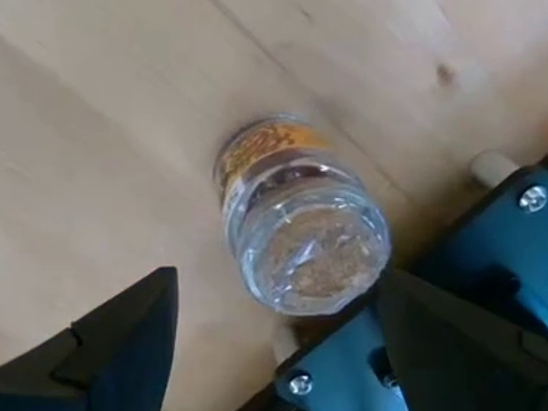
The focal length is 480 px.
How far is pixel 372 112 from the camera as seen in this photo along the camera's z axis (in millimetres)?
163

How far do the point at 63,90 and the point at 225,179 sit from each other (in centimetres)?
5.4

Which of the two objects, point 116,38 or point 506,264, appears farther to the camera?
point 506,264

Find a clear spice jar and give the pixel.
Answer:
(307,234)

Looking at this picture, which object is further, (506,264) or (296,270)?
(506,264)

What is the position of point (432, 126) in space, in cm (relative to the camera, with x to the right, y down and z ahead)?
(5.5, -2.7, 17.1)

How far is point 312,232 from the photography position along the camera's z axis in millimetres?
115

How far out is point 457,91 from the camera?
6.54 inches

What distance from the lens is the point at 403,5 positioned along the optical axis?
147 mm

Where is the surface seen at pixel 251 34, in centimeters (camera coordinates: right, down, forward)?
(-0.7, -5.0, 14.1)

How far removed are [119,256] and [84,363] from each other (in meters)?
0.110

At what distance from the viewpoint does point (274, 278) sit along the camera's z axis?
117 millimetres

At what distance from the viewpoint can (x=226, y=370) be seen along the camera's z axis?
8.24 inches

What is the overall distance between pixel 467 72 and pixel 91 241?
13.9 centimetres

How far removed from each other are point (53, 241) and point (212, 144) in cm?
6.4

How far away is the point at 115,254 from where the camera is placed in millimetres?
167

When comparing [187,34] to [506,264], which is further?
[506,264]

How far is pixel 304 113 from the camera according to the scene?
0.157 meters
